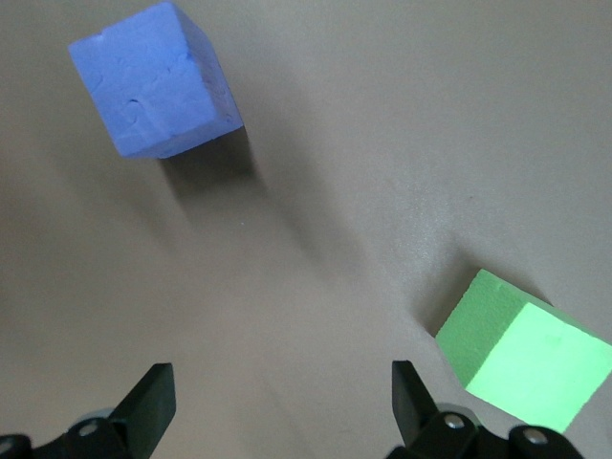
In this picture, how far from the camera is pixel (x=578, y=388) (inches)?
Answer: 7.8
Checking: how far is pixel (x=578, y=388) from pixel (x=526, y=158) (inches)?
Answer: 5.4
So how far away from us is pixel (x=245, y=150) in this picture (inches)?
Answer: 9.7
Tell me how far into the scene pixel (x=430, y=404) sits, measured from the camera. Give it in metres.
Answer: 0.116
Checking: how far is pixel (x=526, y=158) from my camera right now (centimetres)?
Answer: 23.7
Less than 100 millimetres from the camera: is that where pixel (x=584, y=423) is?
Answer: No
